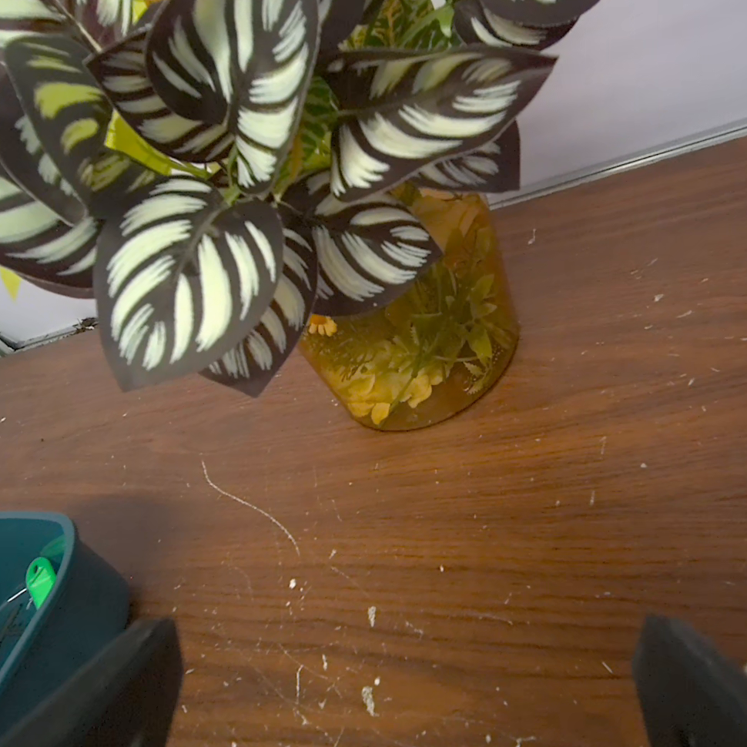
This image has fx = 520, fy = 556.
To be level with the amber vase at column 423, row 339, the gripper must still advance 21.9 cm.
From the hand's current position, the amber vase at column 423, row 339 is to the right.
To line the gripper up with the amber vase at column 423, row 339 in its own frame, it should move 1.9 cm right and 4.1 cm down.
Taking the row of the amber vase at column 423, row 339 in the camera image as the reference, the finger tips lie below it.
